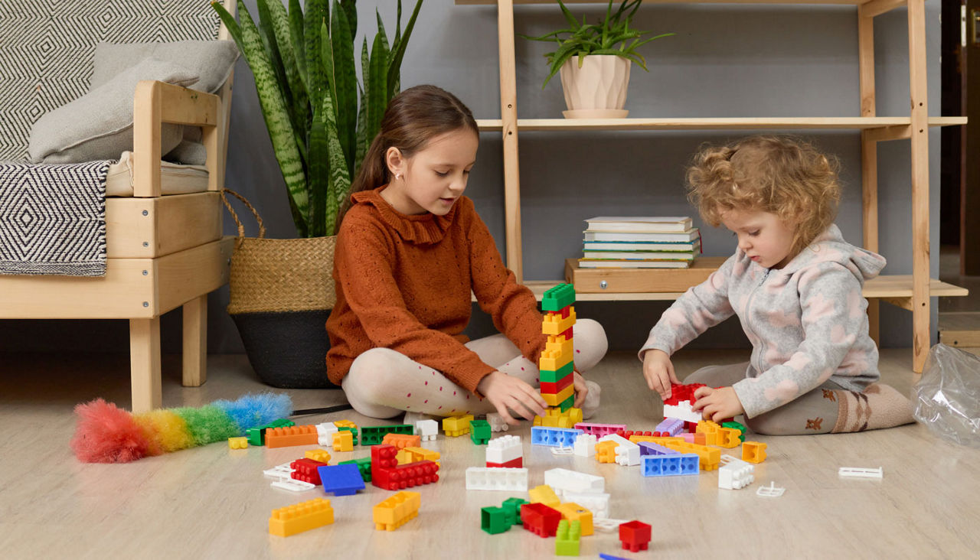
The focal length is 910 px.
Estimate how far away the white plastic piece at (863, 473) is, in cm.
125.3
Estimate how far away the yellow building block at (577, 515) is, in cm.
103.9
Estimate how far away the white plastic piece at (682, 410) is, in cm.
147.9
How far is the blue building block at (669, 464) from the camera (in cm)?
126.8
